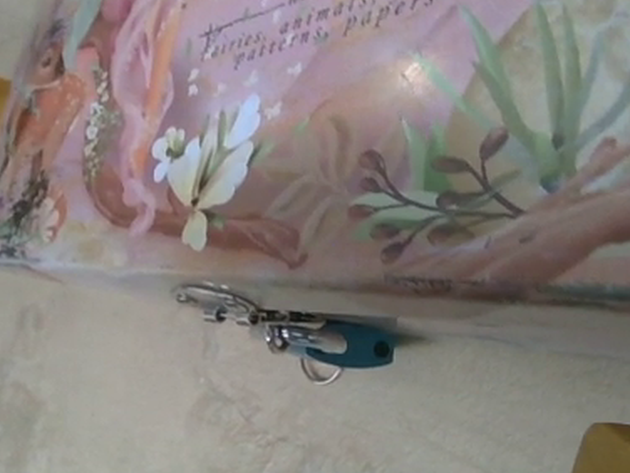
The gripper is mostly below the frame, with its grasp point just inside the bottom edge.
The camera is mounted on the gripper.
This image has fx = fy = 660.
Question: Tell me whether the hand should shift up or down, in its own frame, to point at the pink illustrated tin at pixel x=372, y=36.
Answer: up

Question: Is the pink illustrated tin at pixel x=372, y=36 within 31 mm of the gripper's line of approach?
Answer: No.

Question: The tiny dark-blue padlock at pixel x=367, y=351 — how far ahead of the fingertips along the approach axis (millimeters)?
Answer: 72

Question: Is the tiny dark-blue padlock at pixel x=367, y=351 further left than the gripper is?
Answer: No.

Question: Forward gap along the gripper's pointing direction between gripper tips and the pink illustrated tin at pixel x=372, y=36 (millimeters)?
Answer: 43

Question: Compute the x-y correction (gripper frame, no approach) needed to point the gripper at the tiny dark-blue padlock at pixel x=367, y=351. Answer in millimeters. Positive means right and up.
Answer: 34, -38

